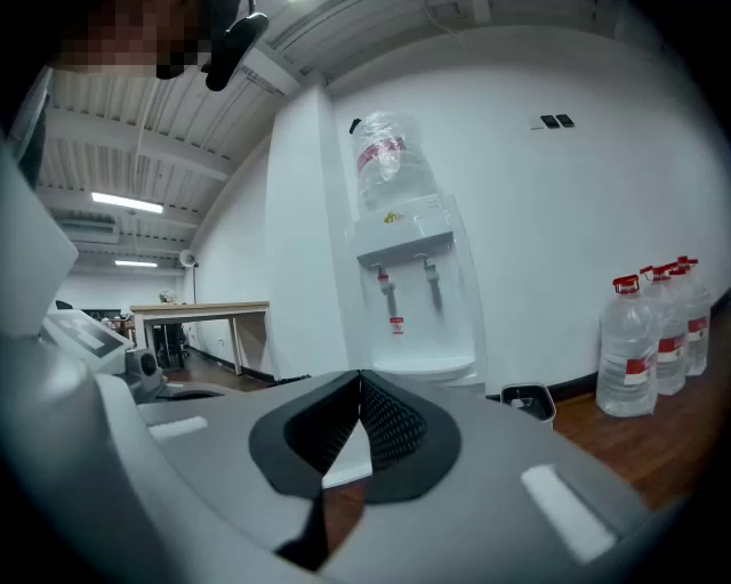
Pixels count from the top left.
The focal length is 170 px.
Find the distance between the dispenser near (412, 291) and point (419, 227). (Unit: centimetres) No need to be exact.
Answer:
Approximately 15 centimetres
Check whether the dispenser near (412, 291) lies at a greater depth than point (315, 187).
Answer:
No
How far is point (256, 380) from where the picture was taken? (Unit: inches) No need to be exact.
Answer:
Approximately 56 inches
